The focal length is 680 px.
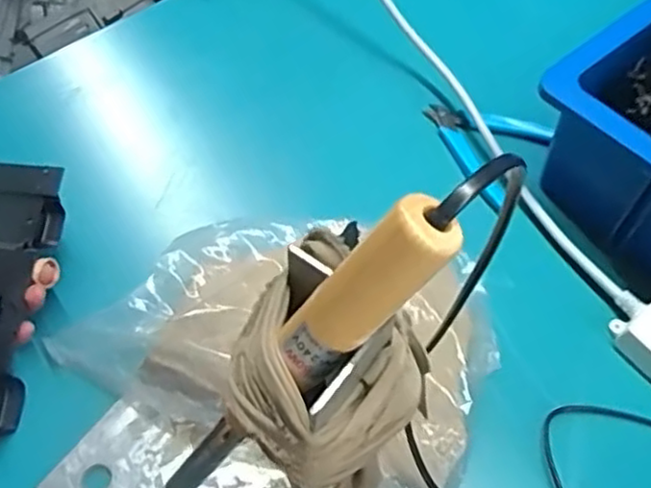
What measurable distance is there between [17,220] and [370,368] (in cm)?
36.1

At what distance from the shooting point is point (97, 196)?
54.7cm

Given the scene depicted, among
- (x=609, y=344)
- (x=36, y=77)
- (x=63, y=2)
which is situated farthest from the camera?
(x=63, y=2)

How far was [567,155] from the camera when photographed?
0.53 meters

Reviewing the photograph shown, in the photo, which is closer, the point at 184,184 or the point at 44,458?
the point at 44,458

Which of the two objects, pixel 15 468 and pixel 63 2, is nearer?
pixel 15 468

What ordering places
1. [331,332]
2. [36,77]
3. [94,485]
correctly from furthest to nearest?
[36,77] → [94,485] → [331,332]

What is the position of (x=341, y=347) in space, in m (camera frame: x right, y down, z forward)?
(0.005, 0.030, 0.196)

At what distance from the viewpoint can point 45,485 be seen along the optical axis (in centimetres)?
41.7

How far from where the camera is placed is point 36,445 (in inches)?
17.38

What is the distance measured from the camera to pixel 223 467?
16.70 inches

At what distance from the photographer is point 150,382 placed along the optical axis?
1.429ft

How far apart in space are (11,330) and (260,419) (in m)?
0.30

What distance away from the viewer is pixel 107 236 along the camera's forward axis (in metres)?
0.52

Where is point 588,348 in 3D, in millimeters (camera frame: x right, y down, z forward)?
(181, 72, 478)

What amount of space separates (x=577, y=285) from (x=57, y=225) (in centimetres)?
37.7

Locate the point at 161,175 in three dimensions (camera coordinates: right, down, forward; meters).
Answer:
(-0.136, -0.057, 0.554)

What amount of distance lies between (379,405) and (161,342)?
0.24m

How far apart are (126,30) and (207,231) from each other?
28.0 cm

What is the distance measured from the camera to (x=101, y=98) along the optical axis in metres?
0.61

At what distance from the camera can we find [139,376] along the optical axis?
1.436ft

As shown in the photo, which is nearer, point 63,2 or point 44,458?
point 44,458
